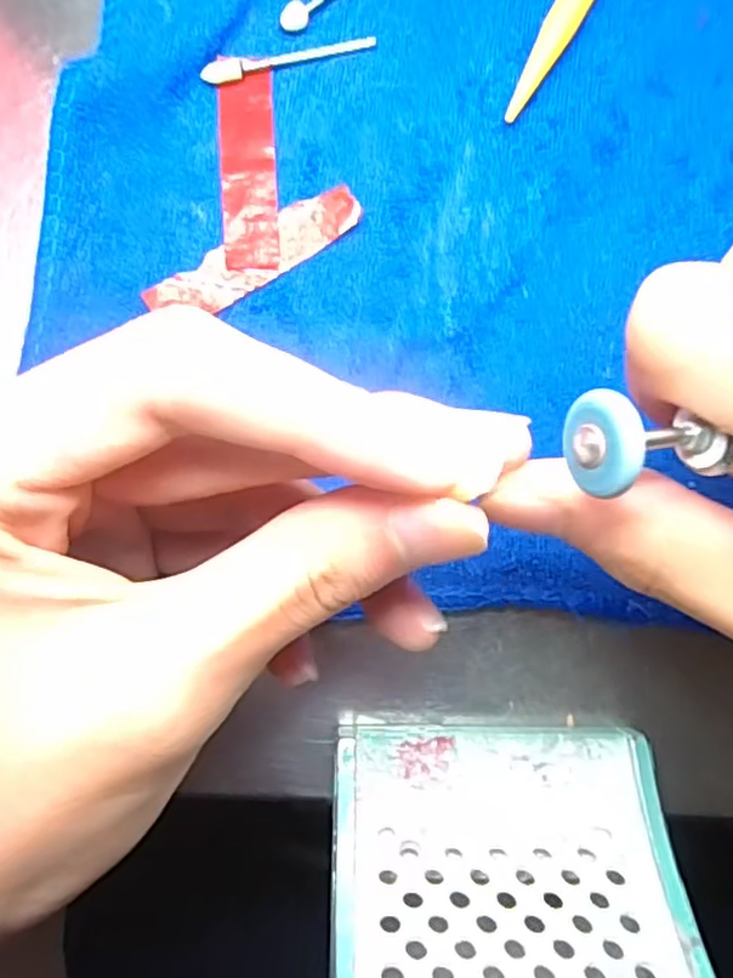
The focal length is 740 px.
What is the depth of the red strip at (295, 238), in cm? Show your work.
Opposite edges: (151, 310), (350, 191)
Actual size ≈ 5.9 cm
Size in the image = √((350 - 151)² + (310 - 191)²) = 232 px
Distance = focal length × actual size / size in the image = 740 × 5.9 / 232 = 18.8 cm
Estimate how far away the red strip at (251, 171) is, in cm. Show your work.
Opposite edges: (243, 77), (253, 269)
Actual size ≈ 5.0 cm
Size in the image = √((253 - 243)² + (269 - 77)²) = 192 px
Distance = focal length × actual size / size in the image = 740 × 5.0 / 192 = 19.3 cm
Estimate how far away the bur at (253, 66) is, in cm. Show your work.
Opposite edges: (199, 76), (376, 40)
Actual size ≈ 4.8 cm
Size in the image = √((376 - 199)² + (76 - 40)²) = 181 px
Distance = focal length × actual size / size in the image = 740 × 4.8 / 181 = 19.6 cm
